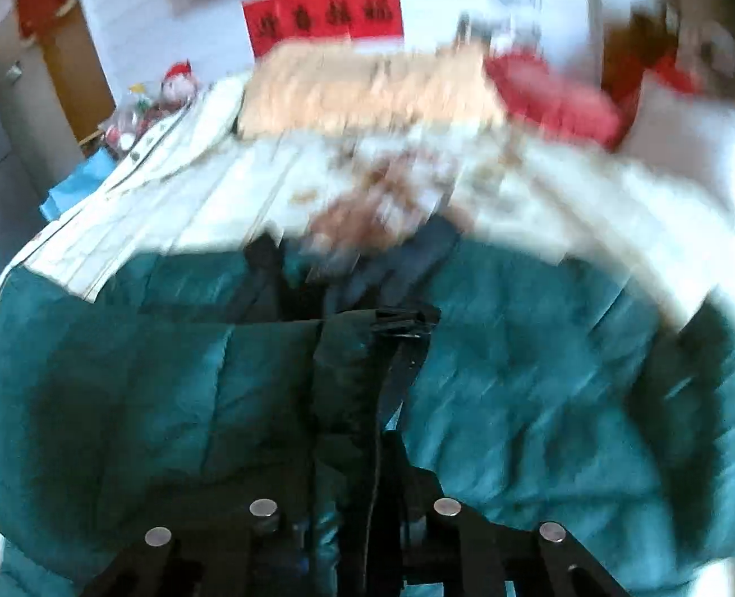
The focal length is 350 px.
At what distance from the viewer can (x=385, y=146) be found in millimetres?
494

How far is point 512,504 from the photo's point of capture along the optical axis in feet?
0.41

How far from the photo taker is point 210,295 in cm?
23.6

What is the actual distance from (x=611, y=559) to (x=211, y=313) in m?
0.27

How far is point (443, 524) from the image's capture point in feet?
0.21

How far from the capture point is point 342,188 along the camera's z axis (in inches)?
15.48

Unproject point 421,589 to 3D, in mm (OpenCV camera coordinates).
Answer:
(24, 112, 100)

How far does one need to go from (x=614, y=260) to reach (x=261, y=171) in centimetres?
46.1

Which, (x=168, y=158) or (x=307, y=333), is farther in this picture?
(x=168, y=158)

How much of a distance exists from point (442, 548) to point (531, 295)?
17.2 centimetres

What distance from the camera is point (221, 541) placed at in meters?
0.05

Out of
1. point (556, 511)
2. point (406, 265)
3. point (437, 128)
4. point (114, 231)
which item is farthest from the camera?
point (437, 128)

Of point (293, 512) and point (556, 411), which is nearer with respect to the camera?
point (293, 512)

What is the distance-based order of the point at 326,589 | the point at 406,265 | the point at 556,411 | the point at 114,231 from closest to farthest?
1. the point at 326,589
2. the point at 556,411
3. the point at 406,265
4. the point at 114,231

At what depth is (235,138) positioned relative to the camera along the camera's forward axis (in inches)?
30.89

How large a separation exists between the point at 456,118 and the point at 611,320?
0.68m

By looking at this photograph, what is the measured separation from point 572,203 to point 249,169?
0.44 meters

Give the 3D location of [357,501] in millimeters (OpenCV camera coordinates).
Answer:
(-2, 56, 84)

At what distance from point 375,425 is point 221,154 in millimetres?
687

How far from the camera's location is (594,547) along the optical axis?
9.8 centimetres

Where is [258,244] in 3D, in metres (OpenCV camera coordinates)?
(-0.088, -0.046, 0.275)

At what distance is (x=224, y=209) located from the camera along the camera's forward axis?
399mm

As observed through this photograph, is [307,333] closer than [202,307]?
Yes
